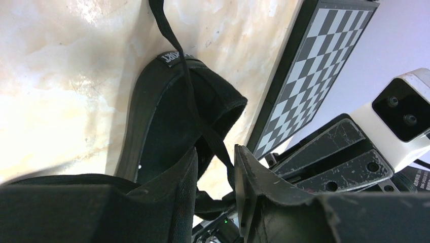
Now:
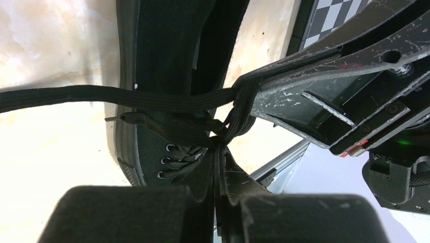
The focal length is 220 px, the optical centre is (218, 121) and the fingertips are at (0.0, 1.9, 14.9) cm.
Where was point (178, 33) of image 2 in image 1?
[182, 135]
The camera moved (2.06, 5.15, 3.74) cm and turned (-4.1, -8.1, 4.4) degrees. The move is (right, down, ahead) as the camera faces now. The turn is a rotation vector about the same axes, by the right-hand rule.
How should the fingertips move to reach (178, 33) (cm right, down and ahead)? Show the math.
Same point in image 1: (182, 135)
Lens distortion: small
With the camera's turn undone = (182, 135) rotated by (4.1, 8.1, -4.4) degrees = (214, 121)
Disparity in y = 121 - 33 = 88 px
Pixels from centre = 121 - 121 = 0 px
Depth = (focal length · move down - pixels from centre · move ahead) / disparity = (220 · 5.15 - 0 · 3.74) / 88 = (1133 - 0) / 88 = 1133 / 88 = 12.9 cm
Right of the camera = (x - centre x) · depth / focal length = (178 - 218) · 12.9 / 220 = -2.3 cm
Down from the camera = (y - centre y) · depth / focal length = (33 - 121) · 12.9 / 220 = -5.2 cm
From the fingertips = (right, down, depth) - fingertips = (-2.3, -5.2, 12.9) - (0.0, 1.9, 14.9) = (-2.3, -7.1, -2.0) cm
Between the fingers? no
